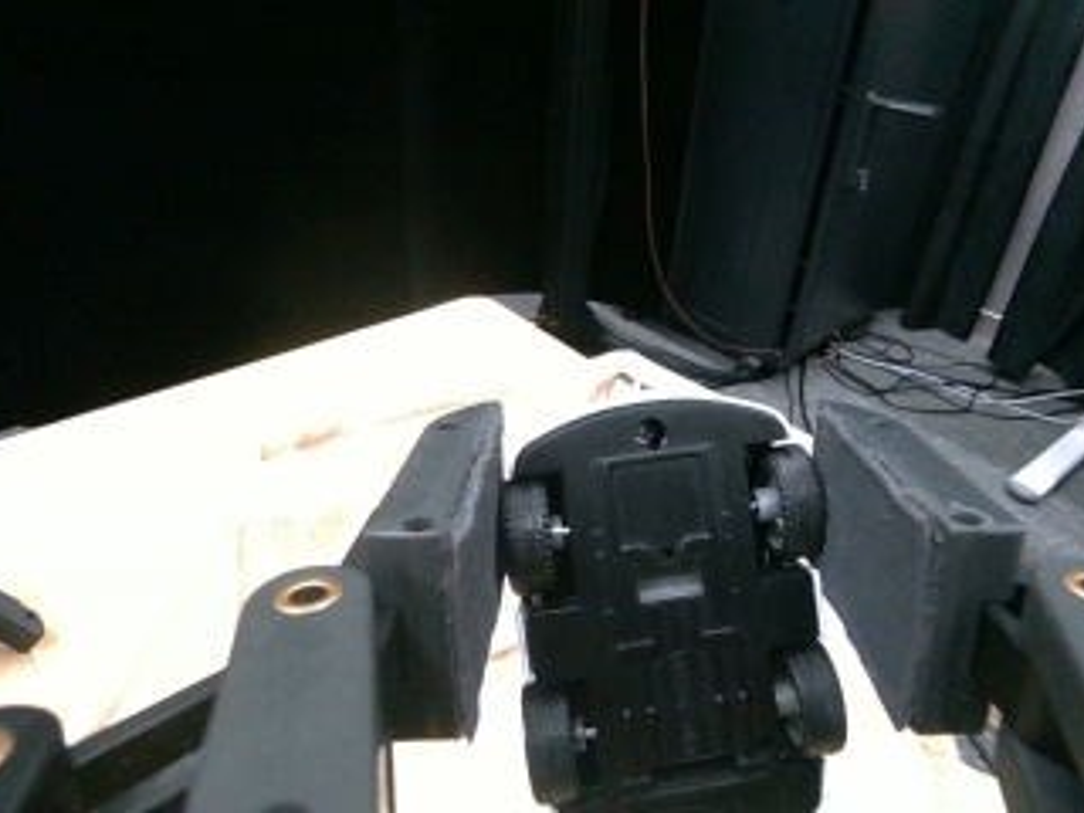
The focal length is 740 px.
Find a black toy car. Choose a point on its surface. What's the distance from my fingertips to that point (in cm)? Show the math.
Where the fingertips would meet: at (656, 449), depth ≈ 11.2 cm
Black toy car: at (662, 499), depth ≈ 9.5 cm
Ahead = object depth − fingertip depth = 9.5 − 11.2 = -1.7 cm
Right of the fingertips ≈ -0.1 cm
Down from the fingertips ≈ 0.6 cm
Distance = √(ahead² + right² + down²) = √((-1.7)² + (-0.1)² + 0.6²) = 1.8 cm
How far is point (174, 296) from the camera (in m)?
1.174
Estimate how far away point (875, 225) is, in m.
1.722
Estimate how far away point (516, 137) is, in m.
1.547
